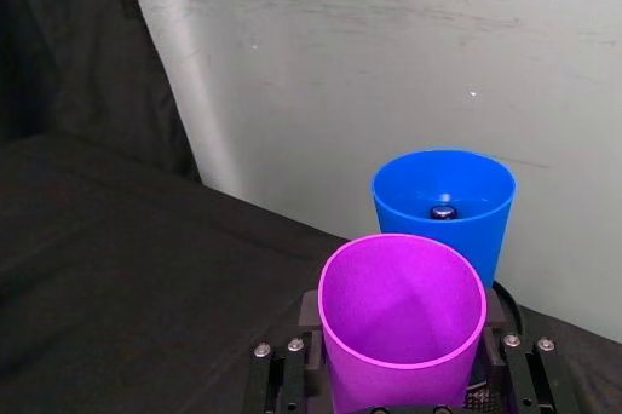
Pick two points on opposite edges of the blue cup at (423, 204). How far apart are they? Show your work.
True span ≈ 6.1 cm
Opposite edges: (373, 192), (505, 225)
Apparent span = √((505 − 373)² + (225 − 192)²) = 136 px
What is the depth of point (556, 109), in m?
0.60
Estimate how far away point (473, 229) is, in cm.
18.9
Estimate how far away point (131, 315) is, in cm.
39.9
